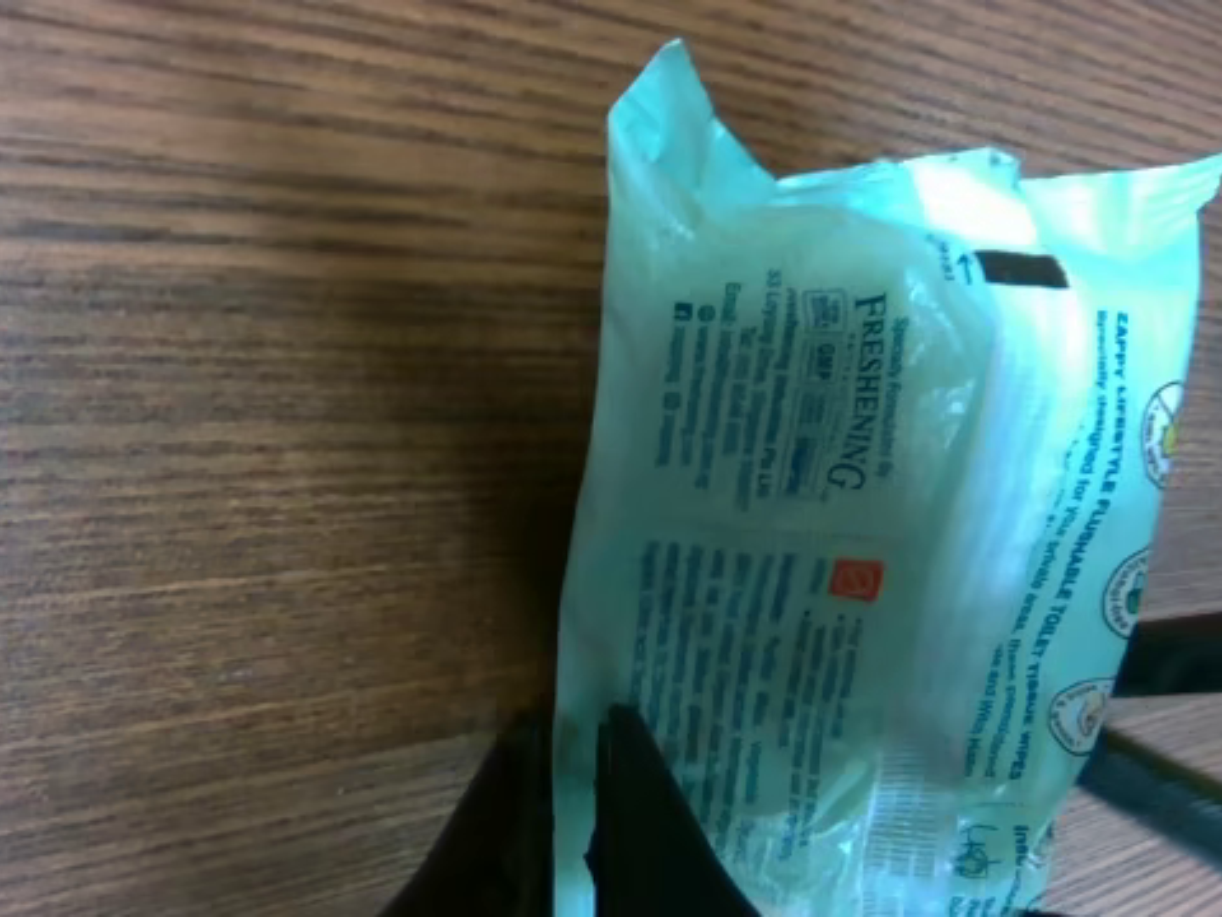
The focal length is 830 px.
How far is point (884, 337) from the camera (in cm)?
8.3
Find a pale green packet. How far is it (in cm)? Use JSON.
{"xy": [897, 329], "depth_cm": 8.3}
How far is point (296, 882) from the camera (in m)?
0.097
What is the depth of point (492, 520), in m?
0.099
